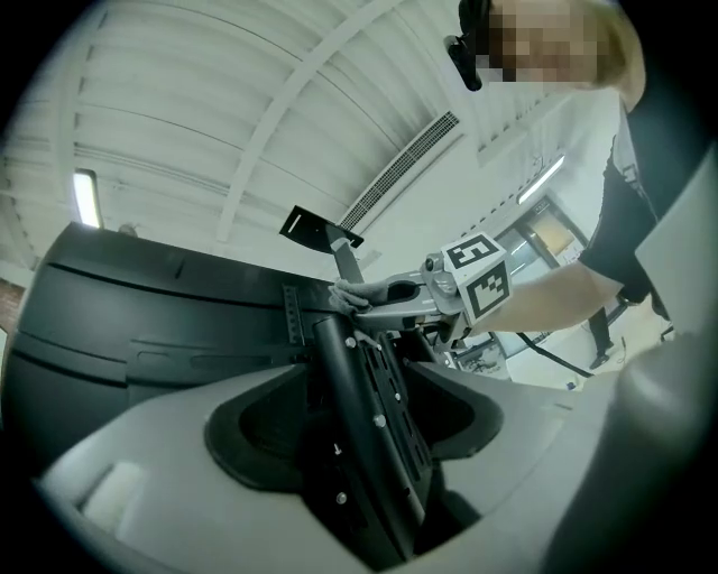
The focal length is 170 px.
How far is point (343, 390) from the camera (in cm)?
16.4
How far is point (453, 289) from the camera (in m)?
0.177
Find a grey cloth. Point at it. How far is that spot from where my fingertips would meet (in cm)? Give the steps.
Where the fingertips would meet: pixel (369, 361), depth ≈ 11.0 cm
Grey cloth: pixel (350, 297), depth ≈ 20.1 cm
Forward = object depth - fingertip depth = 20.1 - 11.0 = 9.1 cm
Right of the fingertips ≈ -1.7 cm
Down from the fingertips ≈ -3.6 cm
Straight-line distance = sqrt(forward^2 + right^2 + down^2) = sqrt(9.1^2 + (-1.7)^2 + (-3.6)^2) = 9.9 cm
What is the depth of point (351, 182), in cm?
147.3
